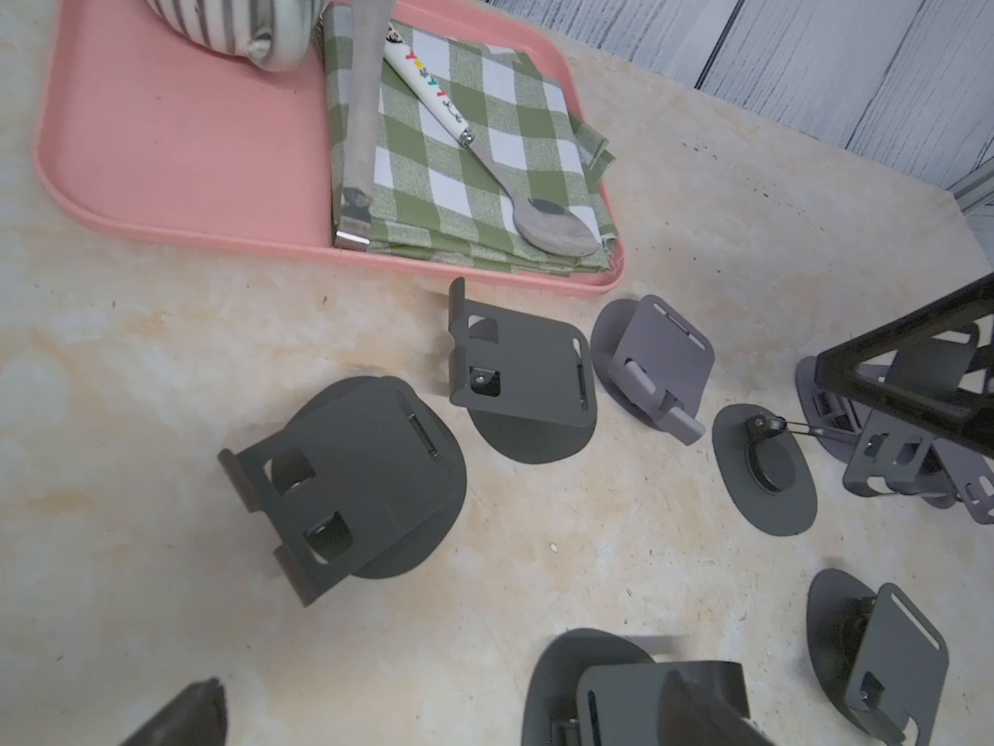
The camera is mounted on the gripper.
<question>Please report the distance between the fingertips and the grey stand at pixel 518,363.</question>
<answer>6.4 inches</answer>
